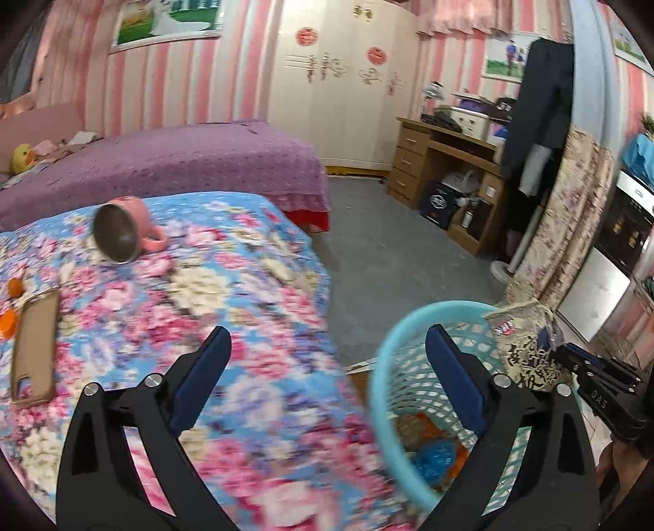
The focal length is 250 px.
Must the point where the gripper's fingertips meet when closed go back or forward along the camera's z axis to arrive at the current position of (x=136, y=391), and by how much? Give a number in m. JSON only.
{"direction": "back", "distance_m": 0.075}

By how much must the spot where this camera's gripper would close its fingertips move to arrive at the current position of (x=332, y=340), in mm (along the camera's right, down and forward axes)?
(21, 233, 691)

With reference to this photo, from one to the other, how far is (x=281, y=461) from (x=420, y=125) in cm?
212.2

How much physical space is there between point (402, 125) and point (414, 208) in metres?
0.759

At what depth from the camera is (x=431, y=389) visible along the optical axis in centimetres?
31.8

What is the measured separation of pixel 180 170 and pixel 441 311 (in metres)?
0.929

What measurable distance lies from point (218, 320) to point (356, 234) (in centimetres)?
133.6

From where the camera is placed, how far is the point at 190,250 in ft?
0.873

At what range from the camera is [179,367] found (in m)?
0.075

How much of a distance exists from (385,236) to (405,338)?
1.351 metres

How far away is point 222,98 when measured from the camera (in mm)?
2144

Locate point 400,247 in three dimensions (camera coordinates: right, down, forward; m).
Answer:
(0.429, -0.072, 1.422)

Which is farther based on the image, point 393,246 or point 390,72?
point 390,72

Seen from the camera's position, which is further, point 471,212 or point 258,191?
point 471,212

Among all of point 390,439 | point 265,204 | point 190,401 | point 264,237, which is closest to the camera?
point 190,401

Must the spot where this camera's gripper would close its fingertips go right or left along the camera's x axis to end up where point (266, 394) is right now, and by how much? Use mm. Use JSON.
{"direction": "left", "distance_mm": 40}

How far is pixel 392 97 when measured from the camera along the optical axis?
2.242 m

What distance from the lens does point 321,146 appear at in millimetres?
2322

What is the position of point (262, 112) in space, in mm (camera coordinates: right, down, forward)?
(-681, -1566, 2288)

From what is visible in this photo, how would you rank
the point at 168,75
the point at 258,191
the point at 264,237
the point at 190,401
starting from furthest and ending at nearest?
the point at 168,75
the point at 258,191
the point at 264,237
the point at 190,401

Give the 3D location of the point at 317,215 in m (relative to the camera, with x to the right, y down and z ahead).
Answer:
(-0.040, -0.194, 1.096)

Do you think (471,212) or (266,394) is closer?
(266,394)

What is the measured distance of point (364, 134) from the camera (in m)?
2.390

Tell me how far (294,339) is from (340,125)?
249.6cm

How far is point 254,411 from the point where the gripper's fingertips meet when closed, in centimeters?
7.9

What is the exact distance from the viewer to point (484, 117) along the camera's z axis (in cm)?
143.1

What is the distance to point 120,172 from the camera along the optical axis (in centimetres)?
67.9
